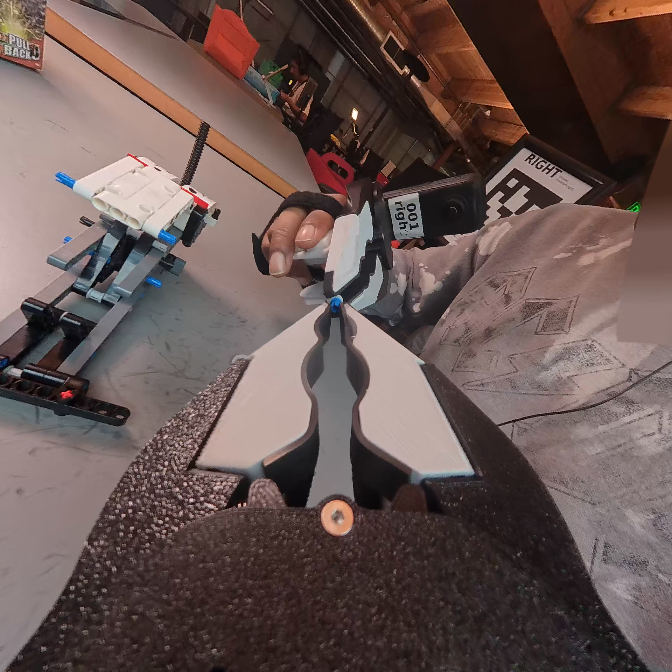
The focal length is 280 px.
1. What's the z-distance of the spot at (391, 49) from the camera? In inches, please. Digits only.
187.3
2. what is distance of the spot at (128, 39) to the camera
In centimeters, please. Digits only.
60.8
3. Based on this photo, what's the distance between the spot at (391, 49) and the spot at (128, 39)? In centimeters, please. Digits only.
606.0
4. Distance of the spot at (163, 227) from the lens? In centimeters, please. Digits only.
16.2
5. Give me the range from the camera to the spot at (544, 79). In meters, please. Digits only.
3.255
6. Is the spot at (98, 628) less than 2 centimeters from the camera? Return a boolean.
false
